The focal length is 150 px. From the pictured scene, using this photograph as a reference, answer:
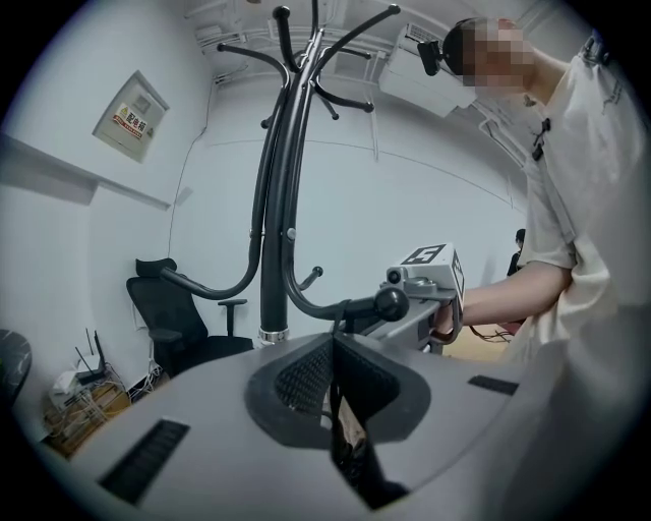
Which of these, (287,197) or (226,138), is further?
(226,138)

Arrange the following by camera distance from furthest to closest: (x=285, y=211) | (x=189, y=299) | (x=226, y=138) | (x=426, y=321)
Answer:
1. (x=226, y=138)
2. (x=189, y=299)
3. (x=285, y=211)
4. (x=426, y=321)

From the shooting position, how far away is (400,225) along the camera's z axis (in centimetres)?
124.9

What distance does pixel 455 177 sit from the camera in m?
1.332

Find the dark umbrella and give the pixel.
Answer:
[357, 458]

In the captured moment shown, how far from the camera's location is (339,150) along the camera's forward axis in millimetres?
1177

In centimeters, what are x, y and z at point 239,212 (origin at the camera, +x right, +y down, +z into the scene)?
(-69.4, -36.2, 107.9)

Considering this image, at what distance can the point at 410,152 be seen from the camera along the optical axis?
126.5cm

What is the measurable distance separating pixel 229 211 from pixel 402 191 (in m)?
1.481

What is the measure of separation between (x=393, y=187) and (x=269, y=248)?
140.5cm

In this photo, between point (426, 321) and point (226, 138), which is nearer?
point (426, 321)

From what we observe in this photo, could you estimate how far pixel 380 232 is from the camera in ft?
4.023

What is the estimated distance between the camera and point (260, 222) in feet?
0.514

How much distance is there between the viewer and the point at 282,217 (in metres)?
0.154

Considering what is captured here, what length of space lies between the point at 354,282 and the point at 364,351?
1.142 meters

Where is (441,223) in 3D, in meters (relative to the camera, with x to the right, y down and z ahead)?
(1.127, -0.348, 1.305)

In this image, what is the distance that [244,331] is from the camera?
1.087 meters

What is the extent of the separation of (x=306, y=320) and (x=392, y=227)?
3.395ft
